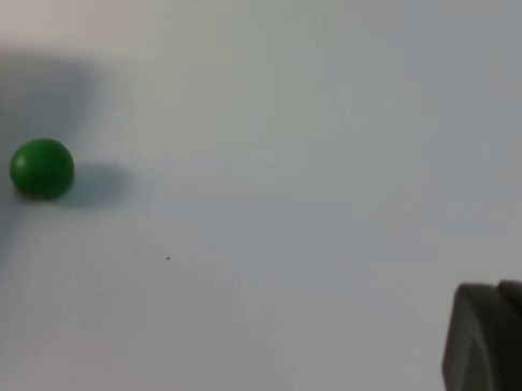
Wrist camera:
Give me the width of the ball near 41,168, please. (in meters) About 0.044 m.
